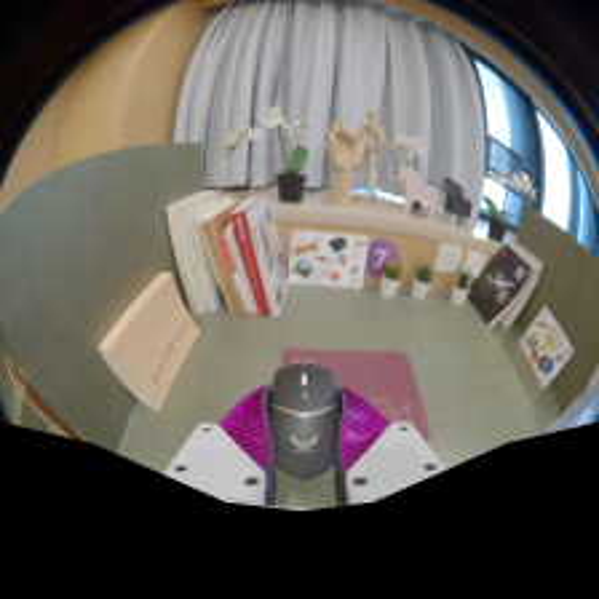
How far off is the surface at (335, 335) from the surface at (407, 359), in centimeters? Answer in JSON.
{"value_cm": 16.8}

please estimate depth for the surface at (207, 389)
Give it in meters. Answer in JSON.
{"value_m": 0.374}

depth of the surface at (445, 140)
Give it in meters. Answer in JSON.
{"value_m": 0.696}

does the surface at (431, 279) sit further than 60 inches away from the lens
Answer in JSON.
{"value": false}

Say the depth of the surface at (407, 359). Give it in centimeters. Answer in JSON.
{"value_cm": 44.6}

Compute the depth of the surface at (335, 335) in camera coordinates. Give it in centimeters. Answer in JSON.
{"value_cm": 50.6}

